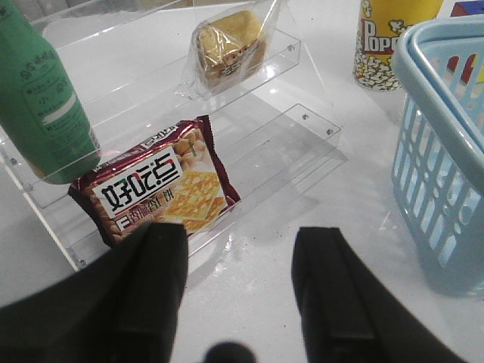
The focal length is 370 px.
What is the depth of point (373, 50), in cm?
53.6
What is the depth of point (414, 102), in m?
0.299
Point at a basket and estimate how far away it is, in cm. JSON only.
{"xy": [437, 173], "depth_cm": 32.2}
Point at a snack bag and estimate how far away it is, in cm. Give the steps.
Location: (229, 43)
Endpoints: (193, 34), (263, 58)
Size in pixels = sqrt((263 - 193)^2 + (58 - 34)^2) = 74 px
Physical size ≈ 8.1 cm
Distance = focal length * physical size / size in pixels = 370 * 8.1 / 74 = 40.5 cm
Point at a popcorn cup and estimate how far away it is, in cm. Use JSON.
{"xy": [386, 19], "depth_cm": 49.4}
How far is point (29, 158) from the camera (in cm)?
32.6
